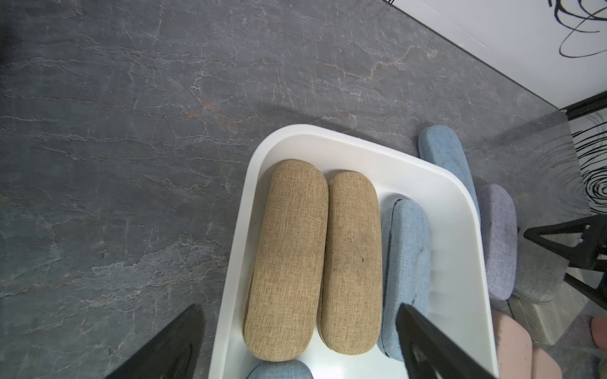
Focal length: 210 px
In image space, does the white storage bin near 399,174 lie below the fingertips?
No.
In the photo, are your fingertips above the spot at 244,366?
Yes.
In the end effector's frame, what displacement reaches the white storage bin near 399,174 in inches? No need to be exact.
Shift 4 inches to the right, 0 inches up and 6 inches forward.
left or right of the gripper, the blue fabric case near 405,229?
From what I can see, right.
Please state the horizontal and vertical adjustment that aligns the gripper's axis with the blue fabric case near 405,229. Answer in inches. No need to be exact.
The alignment correction needed for the blue fabric case near 405,229 in the tool frame is 4 inches to the right and 2 inches down.
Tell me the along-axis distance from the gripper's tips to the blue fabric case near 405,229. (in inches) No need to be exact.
5 inches forward.
